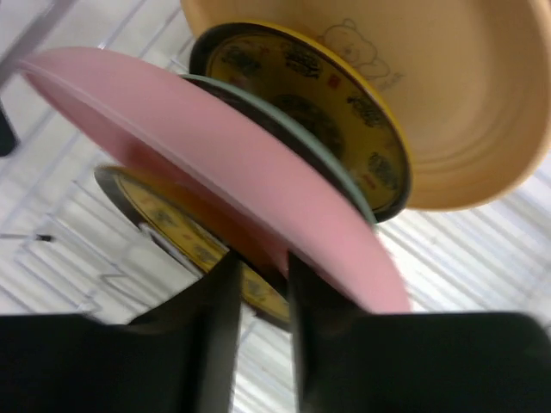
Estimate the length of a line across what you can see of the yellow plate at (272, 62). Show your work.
Physical size ~ 12.2 cm
Edge pixels: (216, 26), (409, 179)
Apparent size = sqrt((409 - 216)**2 + (179 - 26)**2) = 246 px
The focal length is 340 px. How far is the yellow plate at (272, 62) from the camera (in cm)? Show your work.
Depth = focal length * physical size / apparent size = 340 * 12.2 / 246 = 16.9 cm
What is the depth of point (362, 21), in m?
0.156
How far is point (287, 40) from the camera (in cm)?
15.3
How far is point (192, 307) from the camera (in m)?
0.082
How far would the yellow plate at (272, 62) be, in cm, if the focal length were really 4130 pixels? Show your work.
Depth = focal length * physical size / apparent size = 4130 * 12.2 / 246 = 204.8 cm
